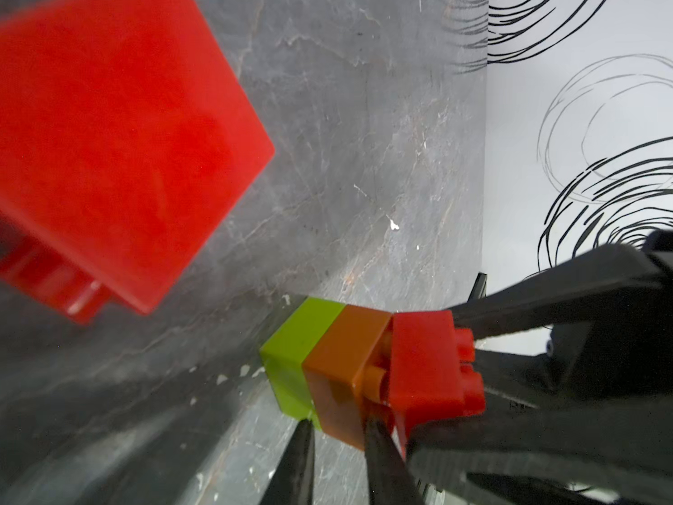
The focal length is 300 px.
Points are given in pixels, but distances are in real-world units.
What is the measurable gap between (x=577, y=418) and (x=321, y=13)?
0.150 meters

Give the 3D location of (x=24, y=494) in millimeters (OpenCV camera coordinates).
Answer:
(-60, 43, 58)

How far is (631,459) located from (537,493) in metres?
0.035

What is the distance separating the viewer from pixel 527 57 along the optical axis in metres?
0.499

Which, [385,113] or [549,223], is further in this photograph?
[549,223]

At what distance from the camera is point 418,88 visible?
227mm

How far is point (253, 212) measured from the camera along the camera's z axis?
100 millimetres

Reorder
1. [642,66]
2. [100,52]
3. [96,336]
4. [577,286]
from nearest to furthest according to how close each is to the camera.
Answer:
[100,52] → [96,336] → [577,286] → [642,66]

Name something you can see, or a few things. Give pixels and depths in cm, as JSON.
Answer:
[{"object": "lime brick", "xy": [300, 348], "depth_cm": 10.3}]

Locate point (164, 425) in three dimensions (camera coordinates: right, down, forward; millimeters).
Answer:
(-45, 43, 81)

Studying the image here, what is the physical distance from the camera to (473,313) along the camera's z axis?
0.347 feet

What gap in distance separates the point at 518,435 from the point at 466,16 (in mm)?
406

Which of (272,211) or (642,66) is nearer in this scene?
(272,211)

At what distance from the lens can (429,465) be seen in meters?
0.082

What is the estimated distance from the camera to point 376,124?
172mm

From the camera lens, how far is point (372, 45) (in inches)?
6.27

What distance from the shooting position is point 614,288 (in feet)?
0.302
